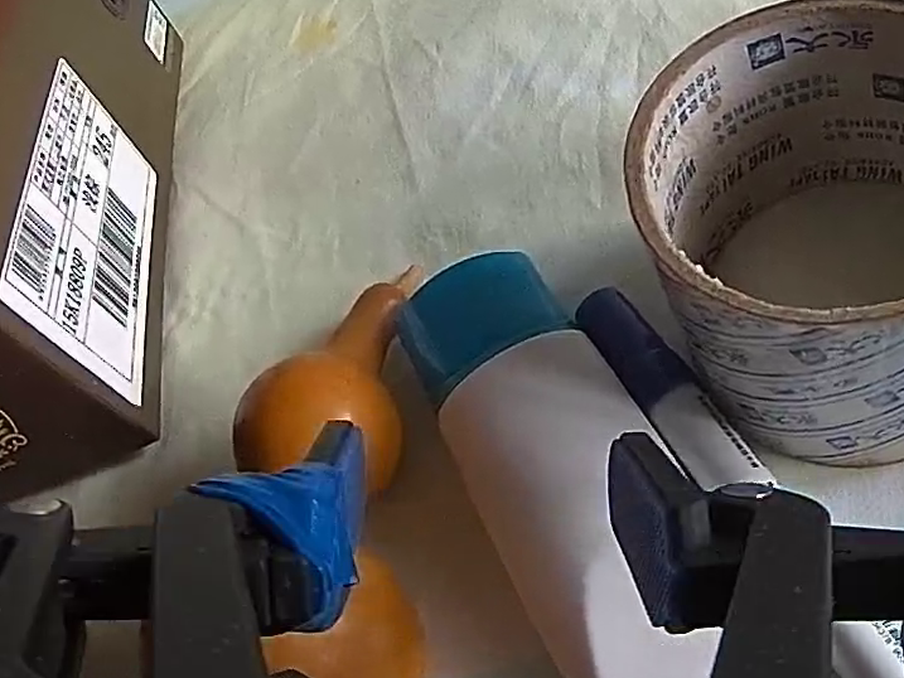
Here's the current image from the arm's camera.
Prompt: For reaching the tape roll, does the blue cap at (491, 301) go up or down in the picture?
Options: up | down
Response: up

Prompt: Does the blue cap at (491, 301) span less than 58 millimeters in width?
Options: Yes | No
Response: Yes

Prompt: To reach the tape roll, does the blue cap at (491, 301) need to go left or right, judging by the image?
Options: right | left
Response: right

